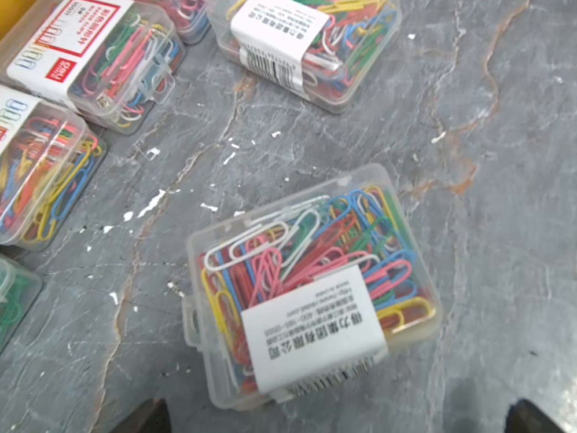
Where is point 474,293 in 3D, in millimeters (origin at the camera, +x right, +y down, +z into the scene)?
(61, 24, 122)

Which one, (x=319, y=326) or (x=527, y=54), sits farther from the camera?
(x=527, y=54)

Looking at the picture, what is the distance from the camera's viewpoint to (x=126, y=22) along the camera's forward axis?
0.560 feet

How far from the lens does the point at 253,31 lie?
0.491 ft

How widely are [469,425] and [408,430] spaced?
0.018 m

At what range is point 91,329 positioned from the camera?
0.153 m

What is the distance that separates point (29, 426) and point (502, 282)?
0.540 ft

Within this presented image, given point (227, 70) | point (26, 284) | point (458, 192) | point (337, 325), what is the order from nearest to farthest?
point (337, 325) → point (458, 192) → point (26, 284) → point (227, 70)

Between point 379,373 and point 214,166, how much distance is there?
0.319 ft

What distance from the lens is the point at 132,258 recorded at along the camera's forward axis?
159 millimetres

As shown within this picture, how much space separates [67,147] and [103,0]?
6.7 cm

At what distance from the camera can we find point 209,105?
17.6cm

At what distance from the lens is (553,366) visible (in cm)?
11.0

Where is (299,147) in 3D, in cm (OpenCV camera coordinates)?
(0.5, -2.6, 15.7)

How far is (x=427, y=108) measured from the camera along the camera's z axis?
0.486 ft

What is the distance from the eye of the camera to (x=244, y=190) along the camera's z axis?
157mm

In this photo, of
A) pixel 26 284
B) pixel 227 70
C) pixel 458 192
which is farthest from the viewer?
pixel 227 70

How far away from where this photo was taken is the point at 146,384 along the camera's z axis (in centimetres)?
14.1

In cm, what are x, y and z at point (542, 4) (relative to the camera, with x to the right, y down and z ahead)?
(11.0, -8.6, 15.0)

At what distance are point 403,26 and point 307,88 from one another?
0.182ft

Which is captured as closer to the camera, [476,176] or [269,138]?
[476,176]

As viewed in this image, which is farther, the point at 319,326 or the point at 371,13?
the point at 371,13
